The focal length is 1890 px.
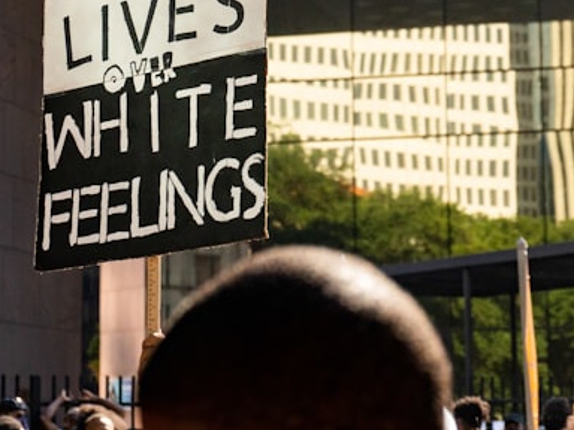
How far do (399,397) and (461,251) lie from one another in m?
37.8

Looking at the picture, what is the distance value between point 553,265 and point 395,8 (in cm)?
1283

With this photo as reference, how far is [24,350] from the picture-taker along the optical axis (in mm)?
35964

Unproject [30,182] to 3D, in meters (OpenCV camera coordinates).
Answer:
(-4.93, -0.62, 36.51)

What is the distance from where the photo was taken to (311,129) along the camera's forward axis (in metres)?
41.3

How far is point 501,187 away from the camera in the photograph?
132 feet

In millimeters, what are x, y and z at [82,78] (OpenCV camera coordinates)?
(-764, -512, 7093)

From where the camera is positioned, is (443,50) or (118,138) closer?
(118,138)

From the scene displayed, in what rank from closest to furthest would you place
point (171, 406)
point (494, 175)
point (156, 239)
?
1. point (171, 406)
2. point (156, 239)
3. point (494, 175)

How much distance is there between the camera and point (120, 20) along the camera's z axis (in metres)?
7.01

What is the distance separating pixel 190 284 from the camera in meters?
41.7

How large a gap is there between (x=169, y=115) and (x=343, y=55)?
34778mm

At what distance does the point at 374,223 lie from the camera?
40.7 m

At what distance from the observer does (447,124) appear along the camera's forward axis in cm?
4068

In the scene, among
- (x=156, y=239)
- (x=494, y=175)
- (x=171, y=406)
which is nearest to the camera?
(x=171, y=406)

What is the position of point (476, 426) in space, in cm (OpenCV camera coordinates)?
(121, 136, 1220)

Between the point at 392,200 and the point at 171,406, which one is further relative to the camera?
the point at 392,200

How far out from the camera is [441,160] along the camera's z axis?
4053cm

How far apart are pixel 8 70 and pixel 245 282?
33976 millimetres

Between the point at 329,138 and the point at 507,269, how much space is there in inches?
472

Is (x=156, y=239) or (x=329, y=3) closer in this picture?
(x=156, y=239)

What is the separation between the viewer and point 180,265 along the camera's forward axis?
4167cm

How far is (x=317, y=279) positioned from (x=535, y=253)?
25305mm
